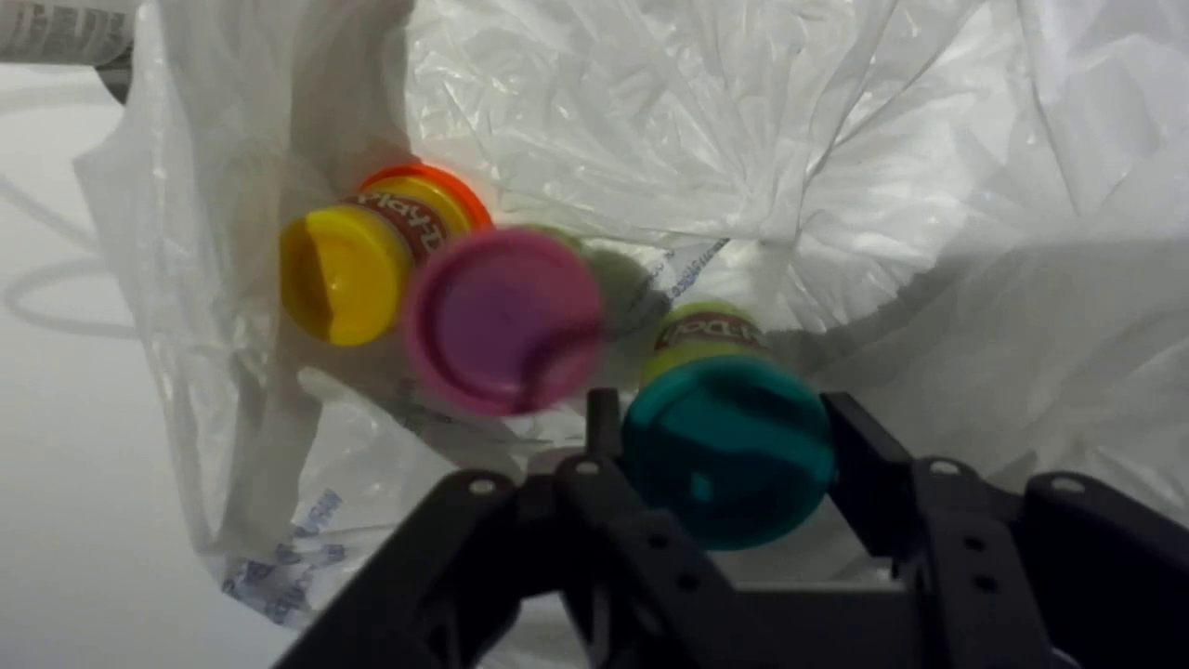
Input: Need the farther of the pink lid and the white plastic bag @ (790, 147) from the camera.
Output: the white plastic bag
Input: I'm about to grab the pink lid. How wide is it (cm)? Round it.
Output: around 5 cm
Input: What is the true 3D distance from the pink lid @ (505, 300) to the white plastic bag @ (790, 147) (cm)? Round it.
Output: around 9 cm
